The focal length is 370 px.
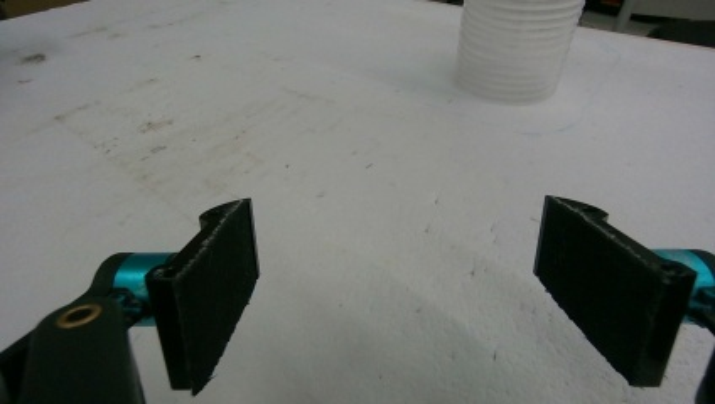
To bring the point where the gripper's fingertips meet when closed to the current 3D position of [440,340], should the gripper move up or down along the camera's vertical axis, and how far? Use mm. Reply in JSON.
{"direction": "down", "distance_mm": 41}

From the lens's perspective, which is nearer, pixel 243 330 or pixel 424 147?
pixel 243 330

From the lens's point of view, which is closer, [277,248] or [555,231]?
[555,231]

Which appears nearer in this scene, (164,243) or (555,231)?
(555,231)

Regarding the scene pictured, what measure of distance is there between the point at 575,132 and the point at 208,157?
0.212 m

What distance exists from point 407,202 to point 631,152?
0.127 meters

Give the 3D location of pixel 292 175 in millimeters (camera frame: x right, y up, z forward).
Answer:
(-34, 13, 193)

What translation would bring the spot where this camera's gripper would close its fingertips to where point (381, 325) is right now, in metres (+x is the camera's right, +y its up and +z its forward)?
(0.000, -0.037, 0.016)

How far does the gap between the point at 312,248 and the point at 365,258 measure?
0.075 feet

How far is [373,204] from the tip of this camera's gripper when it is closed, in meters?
0.062

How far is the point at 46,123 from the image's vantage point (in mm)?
246

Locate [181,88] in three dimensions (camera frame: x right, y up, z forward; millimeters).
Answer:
(-133, 86, 276)

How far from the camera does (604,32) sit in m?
0.321

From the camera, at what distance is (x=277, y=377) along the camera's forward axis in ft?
0.383

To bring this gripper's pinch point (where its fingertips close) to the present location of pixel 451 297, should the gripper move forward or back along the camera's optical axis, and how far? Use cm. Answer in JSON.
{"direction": "forward", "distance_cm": 2.3}

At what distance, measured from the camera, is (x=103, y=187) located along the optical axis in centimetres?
19.3

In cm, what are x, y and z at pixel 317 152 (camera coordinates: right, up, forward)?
(-2.2, 2.8, 20.8)

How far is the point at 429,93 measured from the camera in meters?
0.253

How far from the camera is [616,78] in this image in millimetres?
258

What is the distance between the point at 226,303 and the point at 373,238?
3.37 inches

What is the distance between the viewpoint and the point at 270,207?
0.175 m

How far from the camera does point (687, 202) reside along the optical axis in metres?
0.165

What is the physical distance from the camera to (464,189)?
0.179m

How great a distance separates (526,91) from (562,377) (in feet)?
0.576

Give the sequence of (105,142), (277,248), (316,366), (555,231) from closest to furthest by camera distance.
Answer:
1. (555,231)
2. (316,366)
3. (277,248)
4. (105,142)

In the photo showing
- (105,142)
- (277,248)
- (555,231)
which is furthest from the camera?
(105,142)

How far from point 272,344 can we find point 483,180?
12.3 centimetres
